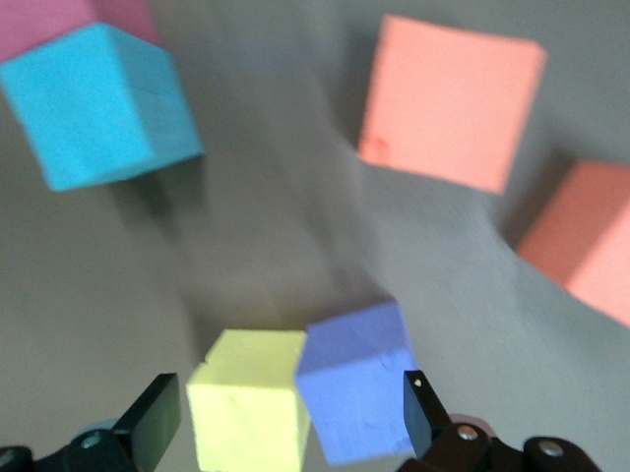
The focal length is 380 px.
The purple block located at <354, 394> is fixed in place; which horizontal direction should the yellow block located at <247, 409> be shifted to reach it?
right
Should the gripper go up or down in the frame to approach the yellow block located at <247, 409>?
down
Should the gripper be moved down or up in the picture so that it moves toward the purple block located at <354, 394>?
down
